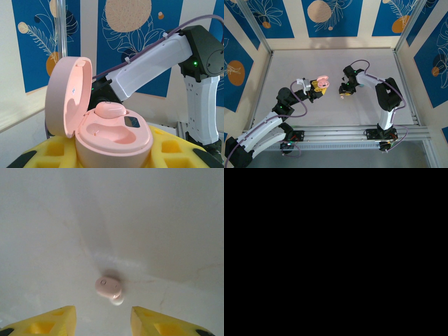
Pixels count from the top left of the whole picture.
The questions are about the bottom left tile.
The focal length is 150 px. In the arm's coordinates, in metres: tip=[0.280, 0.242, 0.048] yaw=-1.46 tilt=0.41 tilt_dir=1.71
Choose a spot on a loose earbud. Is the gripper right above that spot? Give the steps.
Loose earbud: pixel (109, 286)
Spot straight below the gripper: (116, 290)
Error right in the image ≈ -0.007 m
Error up in the image ≈ 0.000 m
Image right, in the arm's axes = (cos(yaw), sin(yaw)) = (cos(-1.46), sin(-1.46)) = (0.111, -0.994)
Image up, in the arm's axes = (-sin(yaw), cos(yaw)) = (0.994, 0.111)
Move = error right × image right + error up × image up = -0.007 × (0.111, -0.994) + 0.000 × (0.994, 0.111) = (-0.001, 0.007) m
Target = tip + move = (0.280, 0.242) + (-0.001, 0.007) = (0.279, 0.249) m
Distance to move = √((-0.001)² + 0.007²) = 0.007 m
Lined up (within 0.02 m)? 0.007 < 0.02, so yes
